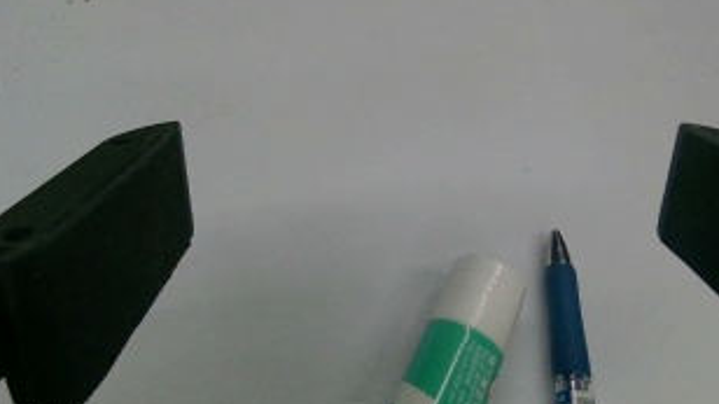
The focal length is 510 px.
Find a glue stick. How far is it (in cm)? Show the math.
Position in the image: (451, 372)
Edge pixels: (425, 332), (500, 365)
Size in the image = sqrt((500 - 425)**2 + (365 - 332)**2) = 82 px
Real size ~ 2.4 cm
Depth = focal length * real size / size in the image = 510 * 2.4 / 82 = 14.9 cm
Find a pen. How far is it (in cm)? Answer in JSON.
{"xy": [566, 328], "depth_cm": 17.2}
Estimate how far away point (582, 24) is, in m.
0.303
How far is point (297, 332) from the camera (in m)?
0.165
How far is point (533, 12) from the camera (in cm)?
30.1
